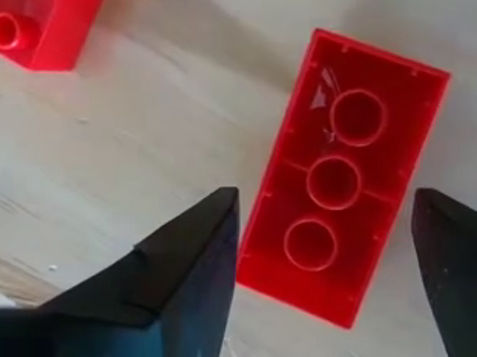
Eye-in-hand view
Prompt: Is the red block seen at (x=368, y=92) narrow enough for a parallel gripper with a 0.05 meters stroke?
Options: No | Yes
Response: Yes

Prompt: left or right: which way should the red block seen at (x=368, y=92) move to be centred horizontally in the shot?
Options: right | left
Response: left

